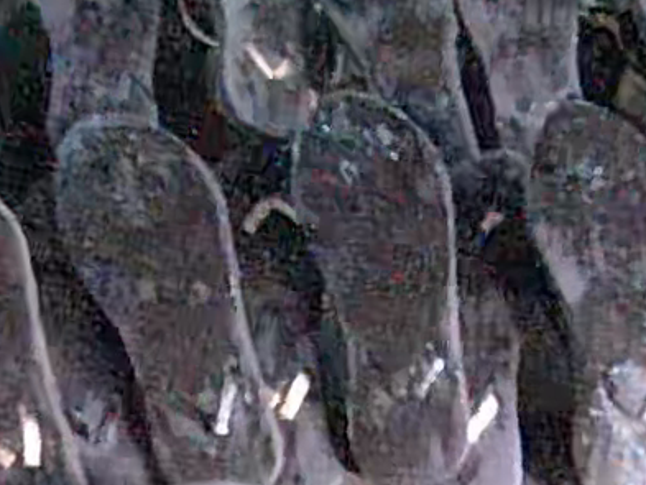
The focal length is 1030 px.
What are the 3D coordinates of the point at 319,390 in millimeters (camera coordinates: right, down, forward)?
(-2, 92, 638)

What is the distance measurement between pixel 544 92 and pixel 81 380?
0.374m

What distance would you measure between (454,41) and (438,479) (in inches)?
12.81

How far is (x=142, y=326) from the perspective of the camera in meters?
0.629

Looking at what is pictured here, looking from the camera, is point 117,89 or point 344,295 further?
point 117,89

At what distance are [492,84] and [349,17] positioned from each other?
121mm

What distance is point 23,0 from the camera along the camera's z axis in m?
0.765

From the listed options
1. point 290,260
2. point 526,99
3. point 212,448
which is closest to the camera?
point 212,448

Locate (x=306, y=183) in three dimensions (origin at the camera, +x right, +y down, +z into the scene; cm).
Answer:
(-1.1, -3.8, 66.9)

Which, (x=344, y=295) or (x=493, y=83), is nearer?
(x=344, y=295)

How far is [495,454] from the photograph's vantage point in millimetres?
620

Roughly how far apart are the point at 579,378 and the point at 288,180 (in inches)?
8.79

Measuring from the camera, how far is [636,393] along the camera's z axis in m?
0.592

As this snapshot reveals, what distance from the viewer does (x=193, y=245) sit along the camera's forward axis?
2.083 ft

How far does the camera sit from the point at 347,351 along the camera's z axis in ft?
2.081

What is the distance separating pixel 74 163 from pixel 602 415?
357mm

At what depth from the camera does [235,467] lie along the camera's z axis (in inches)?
23.52

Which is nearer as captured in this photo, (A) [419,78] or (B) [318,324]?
(B) [318,324]

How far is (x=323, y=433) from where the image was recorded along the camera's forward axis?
63.4cm

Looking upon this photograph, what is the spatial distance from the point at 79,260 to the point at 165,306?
0.064 meters

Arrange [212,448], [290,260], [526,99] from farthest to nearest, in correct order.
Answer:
[526,99]
[290,260]
[212,448]

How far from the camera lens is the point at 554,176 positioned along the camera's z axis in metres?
0.632

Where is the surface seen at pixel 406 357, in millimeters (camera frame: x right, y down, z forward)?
(50, 69, 615)
